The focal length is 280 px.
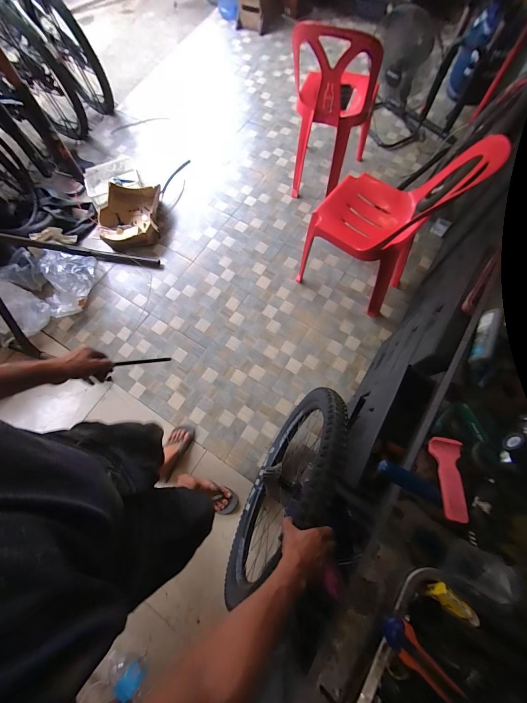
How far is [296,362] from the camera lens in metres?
1.42

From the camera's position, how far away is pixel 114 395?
4.605ft

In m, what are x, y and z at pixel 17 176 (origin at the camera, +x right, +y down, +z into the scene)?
(-1.528, -1.087, 1.727)

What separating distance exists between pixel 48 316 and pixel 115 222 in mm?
645

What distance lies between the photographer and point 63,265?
149.6 centimetres

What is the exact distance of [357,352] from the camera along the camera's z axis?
1424mm

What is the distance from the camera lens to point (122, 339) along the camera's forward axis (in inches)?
58.65

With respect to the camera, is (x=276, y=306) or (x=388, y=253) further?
(x=276, y=306)

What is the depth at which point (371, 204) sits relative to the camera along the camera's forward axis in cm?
124.5

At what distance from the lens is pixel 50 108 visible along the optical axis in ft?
6.36

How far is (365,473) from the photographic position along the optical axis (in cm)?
69.3

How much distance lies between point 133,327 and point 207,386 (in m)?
0.54

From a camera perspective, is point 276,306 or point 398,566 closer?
point 398,566

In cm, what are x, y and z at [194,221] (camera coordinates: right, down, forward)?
(-42.5, -80.2, 171.5)

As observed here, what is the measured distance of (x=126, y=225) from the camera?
5.269ft

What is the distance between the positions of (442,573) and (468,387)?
0.951 feet

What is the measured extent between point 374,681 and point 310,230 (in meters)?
1.27

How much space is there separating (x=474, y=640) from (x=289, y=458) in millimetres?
666

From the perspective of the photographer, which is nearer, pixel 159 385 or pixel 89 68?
pixel 159 385

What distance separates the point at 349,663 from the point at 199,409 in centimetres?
107.5

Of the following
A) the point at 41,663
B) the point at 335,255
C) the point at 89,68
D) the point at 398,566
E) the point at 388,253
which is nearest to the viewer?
the point at 41,663

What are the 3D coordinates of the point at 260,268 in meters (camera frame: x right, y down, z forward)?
(-0.016, -0.477, 1.605)

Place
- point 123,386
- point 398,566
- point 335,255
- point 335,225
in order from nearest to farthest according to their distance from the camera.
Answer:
point 398,566, point 335,225, point 123,386, point 335,255
